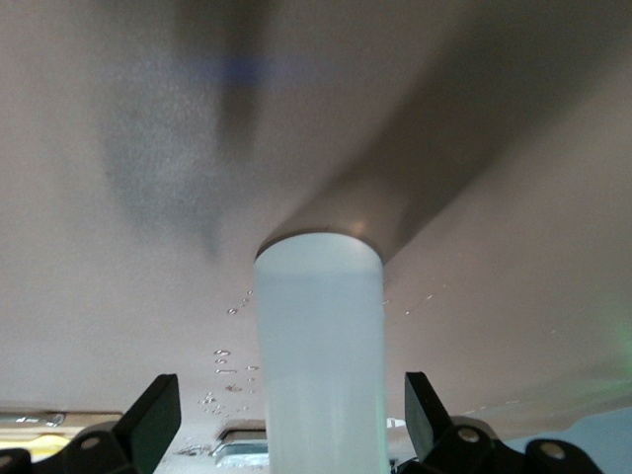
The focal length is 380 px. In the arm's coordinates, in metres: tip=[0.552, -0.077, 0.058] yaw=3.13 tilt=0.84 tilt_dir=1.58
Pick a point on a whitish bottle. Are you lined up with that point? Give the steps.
Whitish bottle: at (322, 346)
Where the gripper would land if lowered straight down: (293, 377)
Gap right in the image ≈ 0.013 m
Gap up in the image ≈ 0.007 m
Image right, in the arm's axes = (cos(yaw), sin(yaw)) = (cos(3.13), sin(3.13)) = (-1.000, 0.012)
Image up, in the arm's axes = (-sin(yaw), cos(yaw)) = (-0.012, -1.000)
Move = gap right * image right + gap up * image up = 0.013 * (-1.000, 0.012) + 0.007 * (-0.012, -1.000) = (-0.013, -0.007) m
New position = tip + move = (0.552, -0.077) + (-0.013, -0.007) = (0.539, -0.084) m
Length of the move = sqrt((-0.013)^2 + (-0.007)^2) = 0.015 m
Lined up (within 0.02 m)? 0.015 < 0.02, so yes
